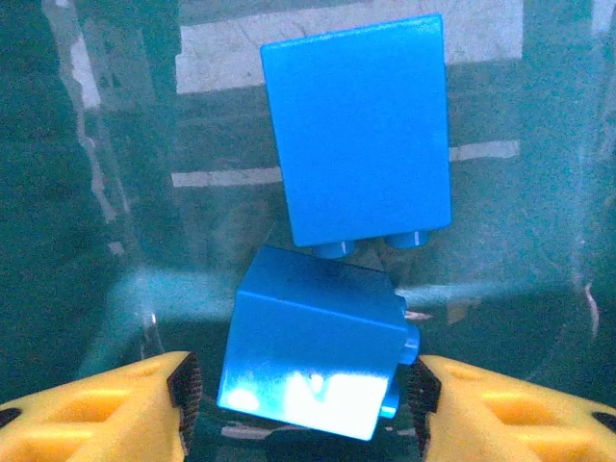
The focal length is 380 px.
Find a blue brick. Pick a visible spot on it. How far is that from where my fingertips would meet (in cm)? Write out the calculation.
Where the fingertips would meet: pixel (304, 372), depth ≈ 9.4 cm
Blue brick: pixel (313, 351), depth ≈ 8.4 cm
Forward = object depth - fingertip depth = 8.4 - 9.4 = -1.0 cm
Right of the fingertips ≈ 0.2 cm
Down from the fingertips ≈ -0.8 cm
Straight-line distance = √(forward² + right² + down²) = √((-1.0)² + 0.2² + (-0.8)²) = 1.3 cm
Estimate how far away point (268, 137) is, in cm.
10.3
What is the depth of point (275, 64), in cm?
6.7
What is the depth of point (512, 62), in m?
0.092
